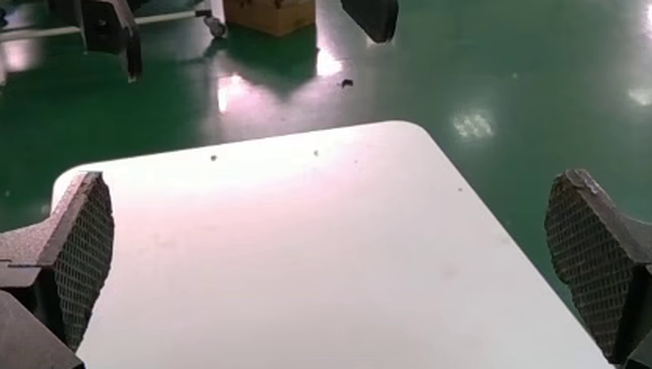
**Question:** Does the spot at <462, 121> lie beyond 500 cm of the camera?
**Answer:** no

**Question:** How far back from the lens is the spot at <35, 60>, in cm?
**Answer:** 356

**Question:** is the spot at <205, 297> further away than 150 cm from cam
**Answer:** no

